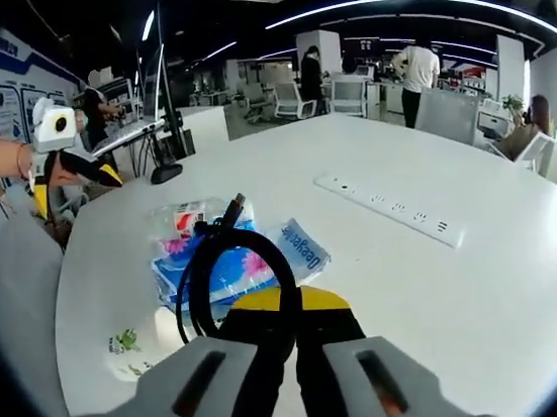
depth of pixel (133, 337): 18 cm
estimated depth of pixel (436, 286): 19 cm
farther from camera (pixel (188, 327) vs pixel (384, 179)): pixel (384, 179)
